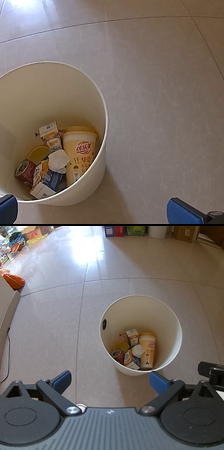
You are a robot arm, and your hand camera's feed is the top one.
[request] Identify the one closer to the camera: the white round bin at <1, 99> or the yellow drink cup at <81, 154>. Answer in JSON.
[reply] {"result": "white round bin"}
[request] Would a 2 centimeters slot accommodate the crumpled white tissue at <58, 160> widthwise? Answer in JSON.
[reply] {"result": false}
